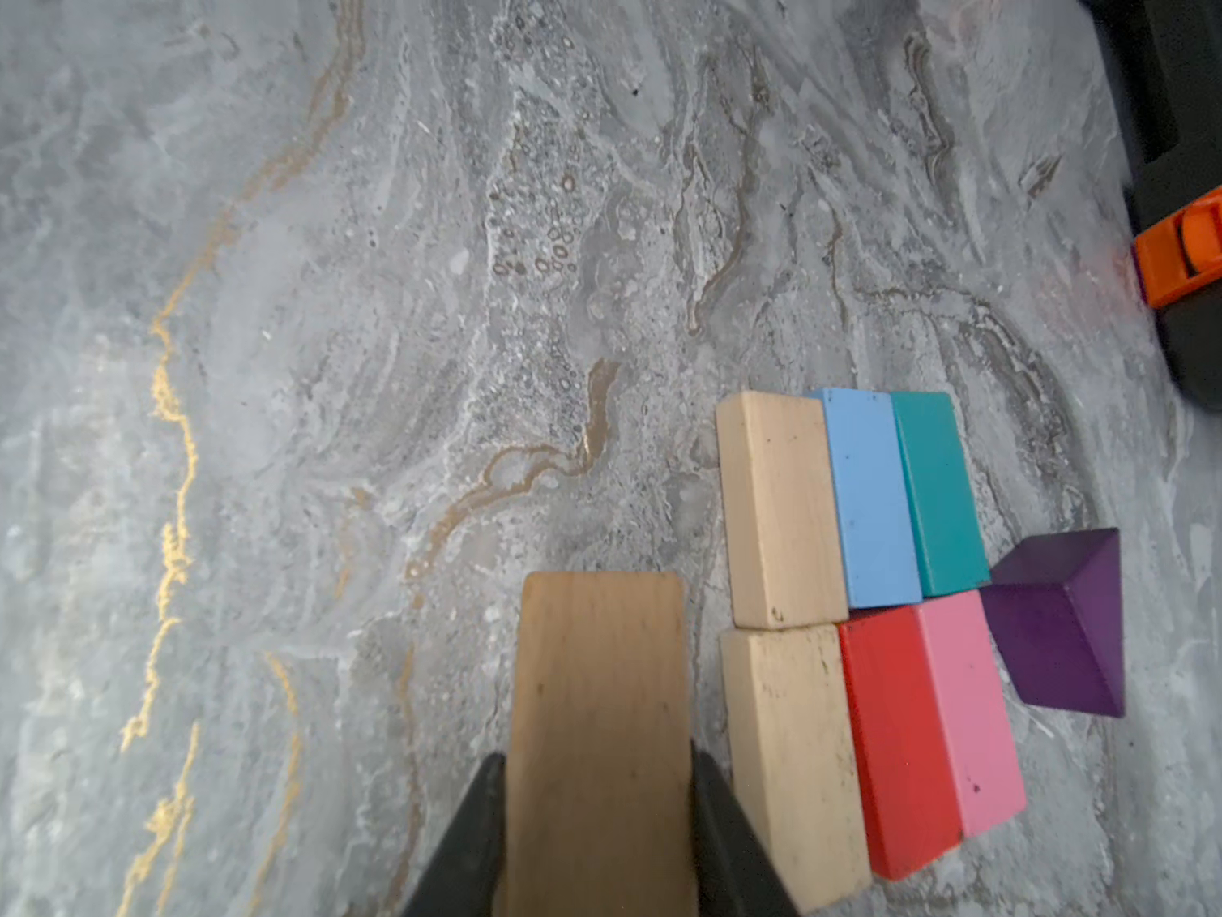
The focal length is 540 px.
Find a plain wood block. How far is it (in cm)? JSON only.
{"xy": [774, 457], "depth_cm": 14.9}
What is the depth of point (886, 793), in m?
0.146
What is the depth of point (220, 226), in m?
0.115
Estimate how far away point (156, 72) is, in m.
0.115
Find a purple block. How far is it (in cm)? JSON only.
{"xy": [1055, 593], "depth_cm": 17.4}
